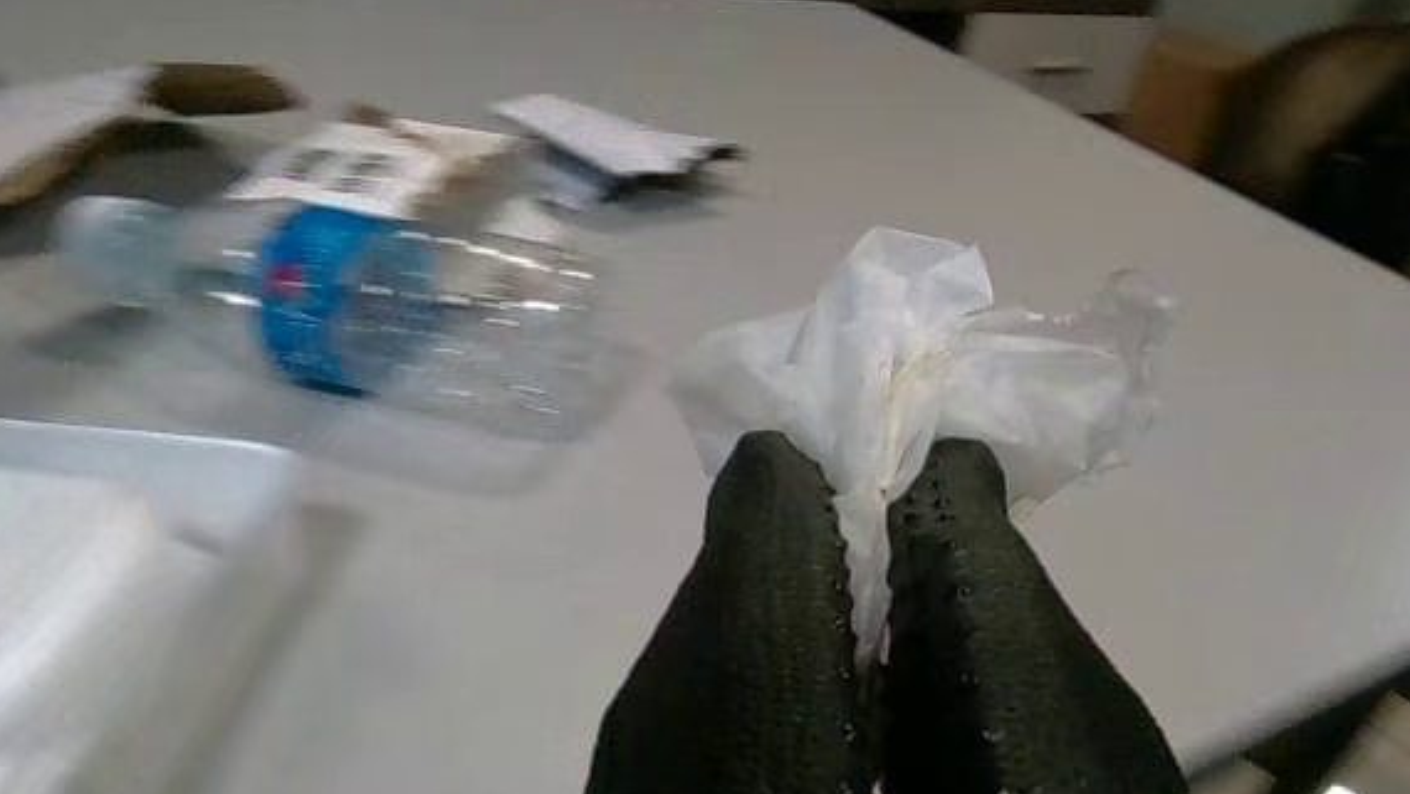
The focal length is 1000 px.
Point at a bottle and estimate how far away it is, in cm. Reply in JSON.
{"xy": [456, 325], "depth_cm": 27.7}
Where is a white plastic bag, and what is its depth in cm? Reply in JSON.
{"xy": [901, 362], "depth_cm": 9.6}
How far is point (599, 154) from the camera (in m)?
0.419
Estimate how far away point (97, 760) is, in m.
0.178
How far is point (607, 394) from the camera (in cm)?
31.0
